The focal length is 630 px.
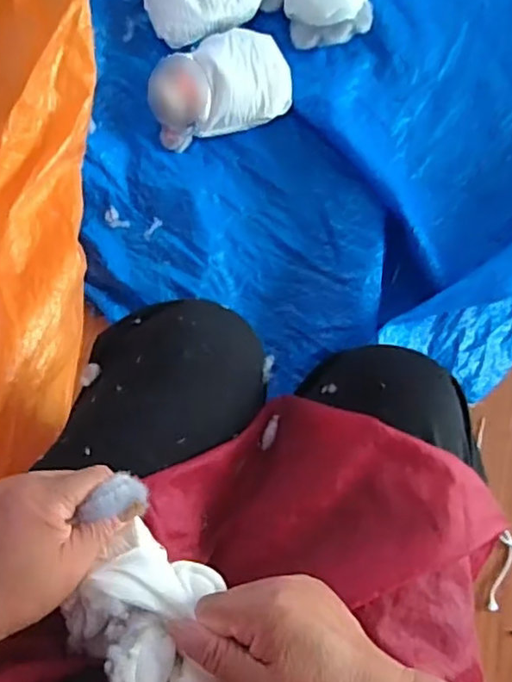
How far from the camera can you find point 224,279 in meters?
0.836

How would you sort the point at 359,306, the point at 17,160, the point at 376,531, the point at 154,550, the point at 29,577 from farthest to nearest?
1. the point at 359,306
2. the point at 17,160
3. the point at 376,531
4. the point at 154,550
5. the point at 29,577

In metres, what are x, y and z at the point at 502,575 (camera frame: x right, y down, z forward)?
(0.297, 0.287, 0.778)

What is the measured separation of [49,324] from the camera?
643 mm

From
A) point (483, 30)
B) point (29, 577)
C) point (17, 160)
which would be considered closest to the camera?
point (29, 577)

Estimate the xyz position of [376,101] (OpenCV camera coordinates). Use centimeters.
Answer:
(15.5, -31.5, 90.9)

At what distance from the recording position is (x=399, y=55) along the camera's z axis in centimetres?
92.5

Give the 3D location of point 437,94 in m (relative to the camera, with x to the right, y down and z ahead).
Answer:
(0.237, -0.324, 0.922)

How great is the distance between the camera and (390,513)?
1.384 feet

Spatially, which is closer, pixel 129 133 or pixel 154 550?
pixel 154 550

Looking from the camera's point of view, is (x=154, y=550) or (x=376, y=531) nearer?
(x=154, y=550)

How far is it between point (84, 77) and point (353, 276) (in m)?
0.396

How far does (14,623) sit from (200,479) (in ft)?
0.528

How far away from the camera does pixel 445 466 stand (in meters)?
0.432

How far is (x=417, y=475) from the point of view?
42.6cm

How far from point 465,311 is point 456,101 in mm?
308

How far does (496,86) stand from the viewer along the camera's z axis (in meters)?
0.924

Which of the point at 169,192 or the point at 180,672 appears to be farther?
the point at 169,192

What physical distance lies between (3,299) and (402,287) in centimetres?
48.5

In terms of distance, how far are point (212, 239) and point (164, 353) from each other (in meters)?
0.399

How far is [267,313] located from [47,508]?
0.541 m

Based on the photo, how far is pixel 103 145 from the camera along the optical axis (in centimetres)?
86.4

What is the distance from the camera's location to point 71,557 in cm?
34.0
